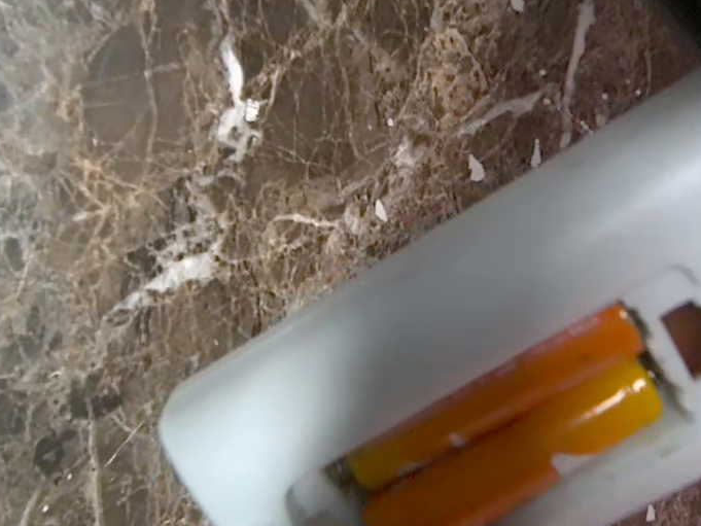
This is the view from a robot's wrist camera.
Which is nearer in depth, the spot at pixel <639, 151> or the spot at pixel <158, 282>?
The spot at pixel <639, 151> is nearer.
The spot at pixel <428, 8> — depth? A rough figure will do.
Close to 8 in.
Which is further off, the spot at pixel <372, 327> or the spot at pixel <32, 213>?
Looks like the spot at pixel <32, 213>.
Which has the larger depth value, the spot at pixel <463, 278> or the spot at pixel <268, 181>?
the spot at pixel <268, 181>
